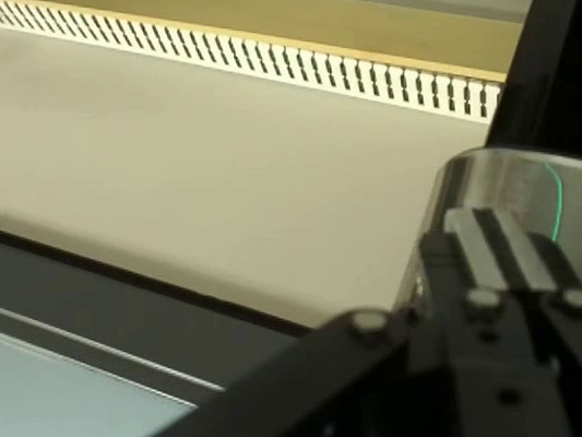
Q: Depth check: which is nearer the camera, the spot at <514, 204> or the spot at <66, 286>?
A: spot at <514, 204>
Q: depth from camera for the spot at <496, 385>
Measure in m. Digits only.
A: 0.102
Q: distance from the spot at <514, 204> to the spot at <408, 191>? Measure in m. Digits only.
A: 0.474
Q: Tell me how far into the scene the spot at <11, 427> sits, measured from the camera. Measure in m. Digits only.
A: 0.784
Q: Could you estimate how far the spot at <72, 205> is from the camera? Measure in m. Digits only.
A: 0.766
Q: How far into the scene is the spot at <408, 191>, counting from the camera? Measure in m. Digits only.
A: 0.669
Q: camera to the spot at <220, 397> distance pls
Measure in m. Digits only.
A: 0.108
